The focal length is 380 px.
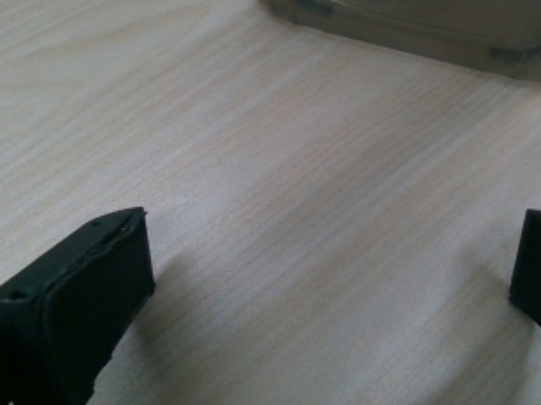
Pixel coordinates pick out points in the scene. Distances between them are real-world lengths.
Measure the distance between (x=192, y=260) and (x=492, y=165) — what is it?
9.3cm

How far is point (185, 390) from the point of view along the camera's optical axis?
0.091 m

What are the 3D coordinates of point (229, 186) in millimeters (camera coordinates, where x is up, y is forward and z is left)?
(5, 114, 12)

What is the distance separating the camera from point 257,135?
0.398 feet

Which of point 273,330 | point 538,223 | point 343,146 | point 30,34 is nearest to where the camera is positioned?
point 538,223

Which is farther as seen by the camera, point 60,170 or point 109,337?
point 60,170

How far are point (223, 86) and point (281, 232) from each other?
57mm

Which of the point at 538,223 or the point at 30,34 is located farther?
the point at 30,34

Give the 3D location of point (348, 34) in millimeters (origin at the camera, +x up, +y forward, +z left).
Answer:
(62, 139, -29)

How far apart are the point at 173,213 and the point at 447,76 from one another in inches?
4.01

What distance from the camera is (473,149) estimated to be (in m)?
0.114

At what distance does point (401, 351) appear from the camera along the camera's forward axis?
0.091 metres

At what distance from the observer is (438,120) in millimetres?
120

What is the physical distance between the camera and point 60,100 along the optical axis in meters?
0.133

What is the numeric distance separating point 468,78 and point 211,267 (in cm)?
10.6

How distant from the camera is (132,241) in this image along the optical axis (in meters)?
0.080

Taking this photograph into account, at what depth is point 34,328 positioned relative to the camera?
0.188 ft

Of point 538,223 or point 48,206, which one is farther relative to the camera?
point 48,206

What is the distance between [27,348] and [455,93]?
0.132 meters

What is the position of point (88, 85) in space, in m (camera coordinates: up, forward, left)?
(0.040, 0.135, 0.062)

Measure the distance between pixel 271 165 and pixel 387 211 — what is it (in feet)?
0.121

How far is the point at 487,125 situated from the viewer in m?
0.118

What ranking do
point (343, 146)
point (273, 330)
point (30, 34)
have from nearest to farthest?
point (273, 330) < point (343, 146) < point (30, 34)
